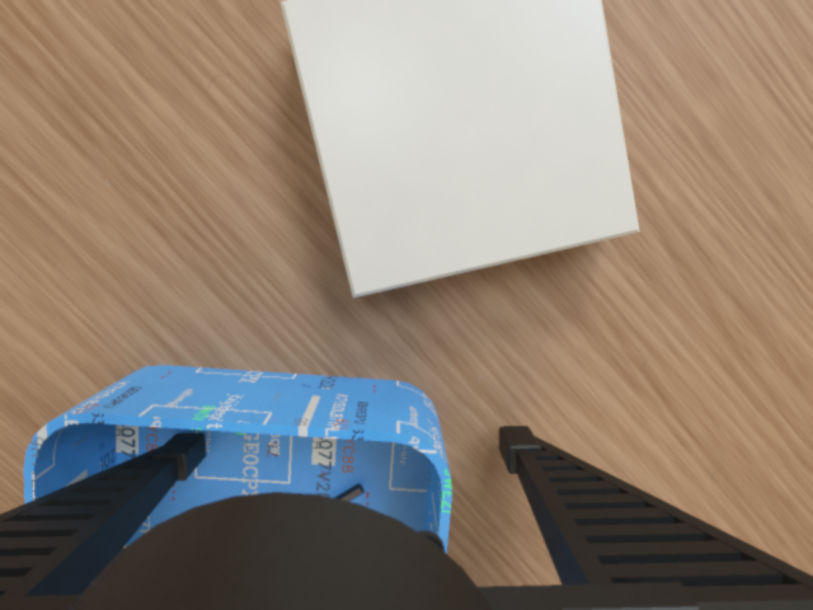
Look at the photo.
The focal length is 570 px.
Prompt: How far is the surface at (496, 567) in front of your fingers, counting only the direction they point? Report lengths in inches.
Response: 0.3 inches

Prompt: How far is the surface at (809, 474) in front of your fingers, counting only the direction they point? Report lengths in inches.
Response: 0.3 inches

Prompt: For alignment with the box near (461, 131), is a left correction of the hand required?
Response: No

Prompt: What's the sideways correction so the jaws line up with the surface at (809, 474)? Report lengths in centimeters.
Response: 13.0 centimeters right

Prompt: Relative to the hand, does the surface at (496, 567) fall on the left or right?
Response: Right

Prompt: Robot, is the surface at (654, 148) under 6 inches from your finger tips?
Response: Yes

